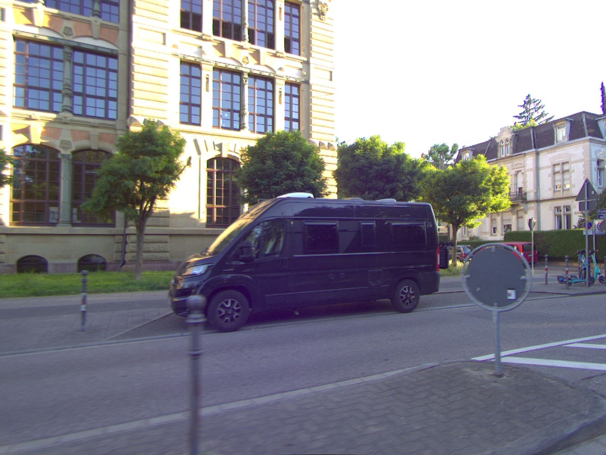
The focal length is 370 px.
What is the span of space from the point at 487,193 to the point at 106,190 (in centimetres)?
1599

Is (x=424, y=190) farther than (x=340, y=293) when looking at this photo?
Yes

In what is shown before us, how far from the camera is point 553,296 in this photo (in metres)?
9.98

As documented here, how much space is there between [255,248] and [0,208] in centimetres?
1516

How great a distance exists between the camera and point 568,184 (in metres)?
32.6

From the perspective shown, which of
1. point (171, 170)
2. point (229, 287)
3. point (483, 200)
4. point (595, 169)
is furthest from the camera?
point (595, 169)

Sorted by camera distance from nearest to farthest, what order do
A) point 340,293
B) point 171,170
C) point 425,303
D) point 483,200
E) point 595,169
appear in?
point 340,293 < point 425,303 < point 171,170 < point 483,200 < point 595,169

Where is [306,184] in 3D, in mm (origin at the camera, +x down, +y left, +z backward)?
(-1572, -157, -14233)

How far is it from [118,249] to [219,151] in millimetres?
6541

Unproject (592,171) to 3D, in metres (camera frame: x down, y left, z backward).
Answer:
(-4.75, -25.68, -31.65)

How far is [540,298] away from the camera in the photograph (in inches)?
382

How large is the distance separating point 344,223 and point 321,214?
59 cm

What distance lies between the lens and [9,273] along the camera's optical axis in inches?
548

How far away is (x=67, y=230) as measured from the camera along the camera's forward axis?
17388 mm

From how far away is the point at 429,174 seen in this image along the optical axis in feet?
63.7

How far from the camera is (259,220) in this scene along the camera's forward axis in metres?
7.30

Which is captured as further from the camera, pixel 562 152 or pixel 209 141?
pixel 562 152

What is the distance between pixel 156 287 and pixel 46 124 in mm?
10594

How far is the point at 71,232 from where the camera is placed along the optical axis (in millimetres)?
17443

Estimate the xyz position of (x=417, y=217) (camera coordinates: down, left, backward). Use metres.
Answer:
(-0.22, -2.68, -8.60)

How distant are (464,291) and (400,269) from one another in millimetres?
4348

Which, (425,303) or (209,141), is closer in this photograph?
(425,303)

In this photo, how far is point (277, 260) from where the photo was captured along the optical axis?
7.12 metres
